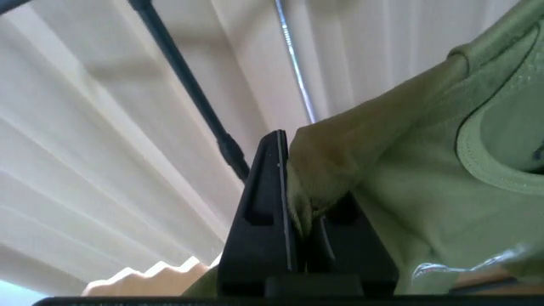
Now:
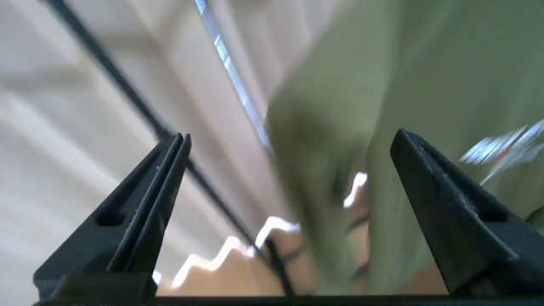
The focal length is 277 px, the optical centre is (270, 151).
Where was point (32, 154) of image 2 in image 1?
[105, 134]
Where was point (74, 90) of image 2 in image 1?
[148, 81]
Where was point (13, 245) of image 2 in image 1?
[82, 208]
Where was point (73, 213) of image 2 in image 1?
[132, 190]
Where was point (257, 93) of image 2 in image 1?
[322, 100]
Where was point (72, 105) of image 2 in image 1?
[144, 95]
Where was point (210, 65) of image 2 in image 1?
[279, 68]
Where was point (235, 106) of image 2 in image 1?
[297, 111]
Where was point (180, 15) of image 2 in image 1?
[257, 16]
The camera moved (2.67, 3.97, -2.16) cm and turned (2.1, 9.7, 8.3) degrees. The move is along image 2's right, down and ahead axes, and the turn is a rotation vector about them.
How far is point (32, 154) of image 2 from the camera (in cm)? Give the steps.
Same point in image 1: (105, 134)
Lens distortion: small
With the camera's turn undone = (105, 134) rotated by (-2.1, -9.7, -8.3) degrees = (34, 173)
Disparity in y = 173 - 154 = 19 px
Pixels from centre = 173 - 151 = 22 px
Depth = (focal length * move down - pixels from centre * move ahead) / disparity = (277 * 3.97 - 22 * (-2.16)) / 19 = (1099.69 - (-47.52)) / 19 = 1147.21 / 19 = 60.4 cm
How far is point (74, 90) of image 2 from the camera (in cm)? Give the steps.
Same point in image 1: (148, 81)
Lens distortion: small
With the camera's turn undone = (148, 81) rotated by (-2.1, -9.7, -8.3) degrees = (79, 109)
Disparity in y = 109 - 90 = 19 px
Pixels from centre = 109 - 151 = -42 px
Depth = (focal length * move down - pixels from centre * move ahead) / disparity = (277 * 3.97 - (-42) * (-2.16)) / 19 = (1099.69 - 90.72) / 19 = 1008.97 / 19 = 53.1 cm
